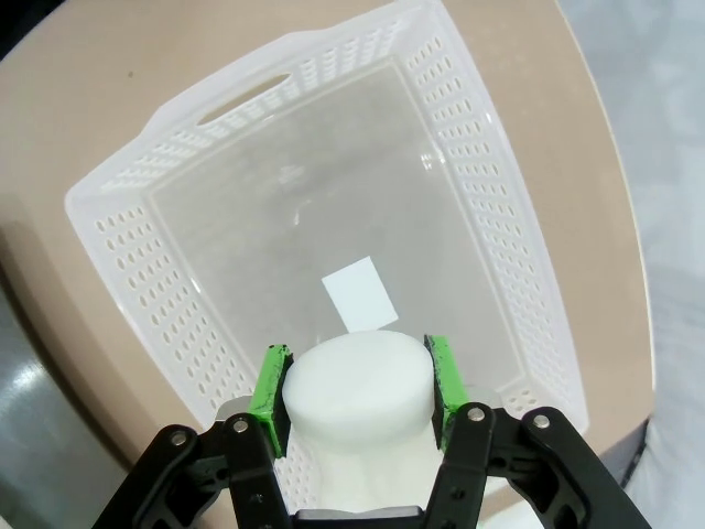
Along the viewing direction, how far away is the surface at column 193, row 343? The distance from the camera to the surface at column 193, row 343 is 22.9 centimetres.
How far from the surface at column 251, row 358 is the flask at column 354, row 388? As the crow flies, the flask at column 354, row 388 to the surface at column 251, row 358 is 16.9 centimetres.
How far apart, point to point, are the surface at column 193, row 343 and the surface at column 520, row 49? distance from the surface at column 193, row 343 to the surface at column 520, row 49 is roughly 29.8 centimetres
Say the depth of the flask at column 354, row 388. The photo places the flask at column 354, row 388 at a depth of 12.7 centimetres.
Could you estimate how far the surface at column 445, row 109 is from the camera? In camera coordinates, the surface at column 445, row 109 has a depth of 21.5 centimetres.
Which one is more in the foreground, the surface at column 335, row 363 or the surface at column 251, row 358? Between the surface at column 335, row 363 and the surface at column 251, row 358, the one closer to the camera is the surface at column 335, row 363.
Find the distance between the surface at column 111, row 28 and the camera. Measured from the camera, the surface at column 111, row 28 is 20.5 centimetres away.
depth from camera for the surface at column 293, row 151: Looking through the camera, the surface at column 293, row 151 is about 24.4 centimetres away.
